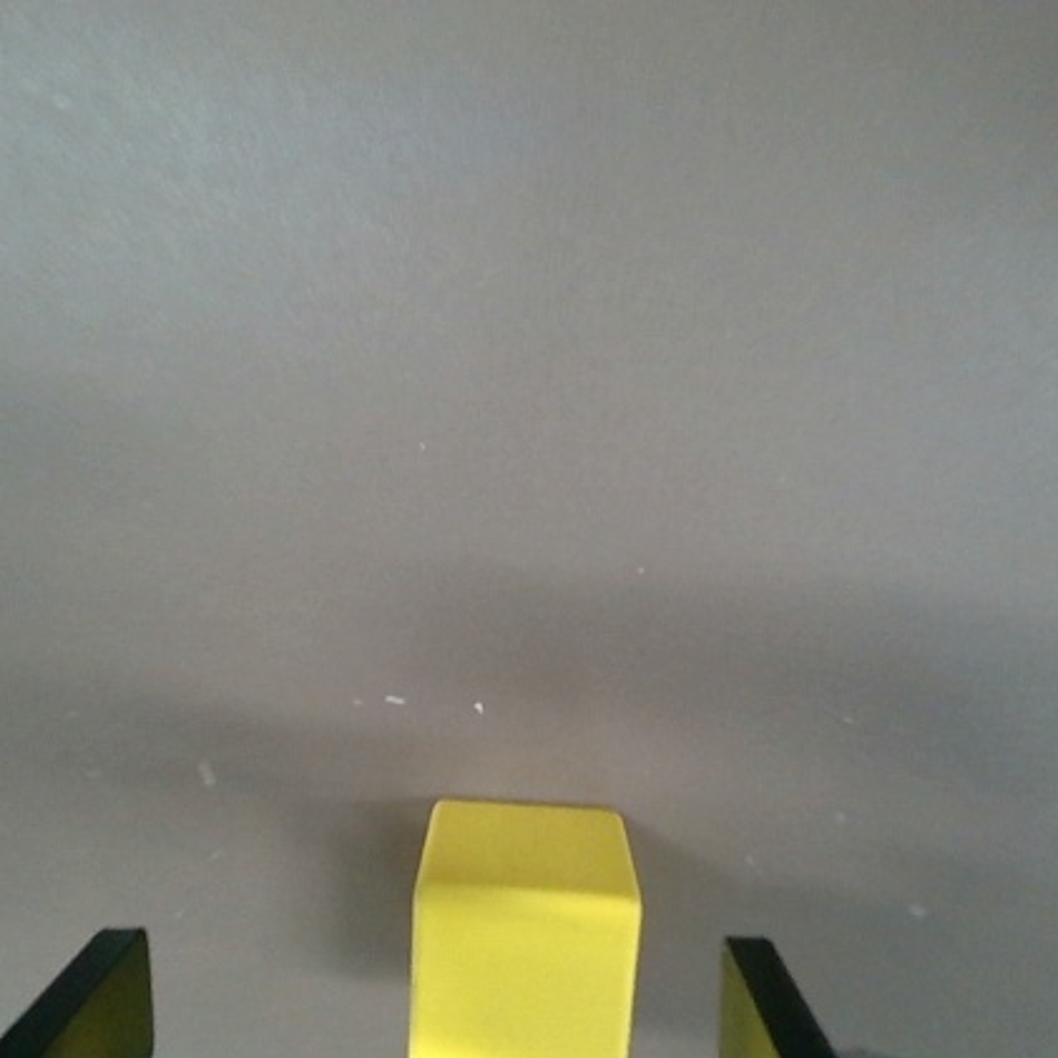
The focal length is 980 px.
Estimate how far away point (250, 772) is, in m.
0.253
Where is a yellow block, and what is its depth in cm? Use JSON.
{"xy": [526, 946], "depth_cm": 20.8}
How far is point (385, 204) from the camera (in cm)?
22.3
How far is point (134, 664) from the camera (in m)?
0.247
